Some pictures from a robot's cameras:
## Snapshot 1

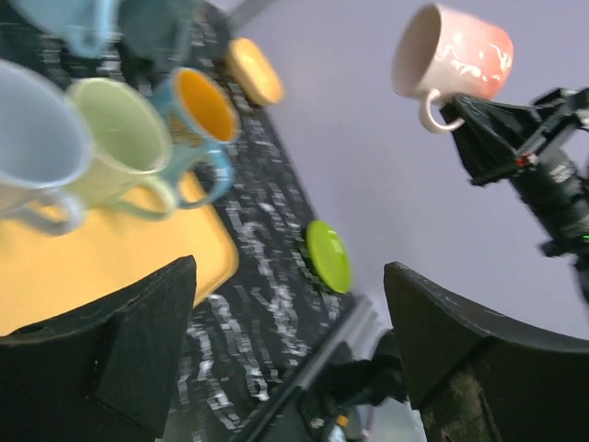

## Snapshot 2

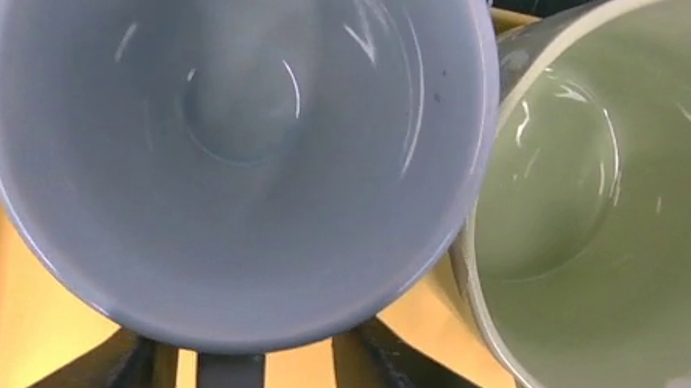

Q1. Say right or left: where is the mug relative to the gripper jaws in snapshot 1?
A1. Right

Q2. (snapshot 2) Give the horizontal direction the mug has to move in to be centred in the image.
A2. Right

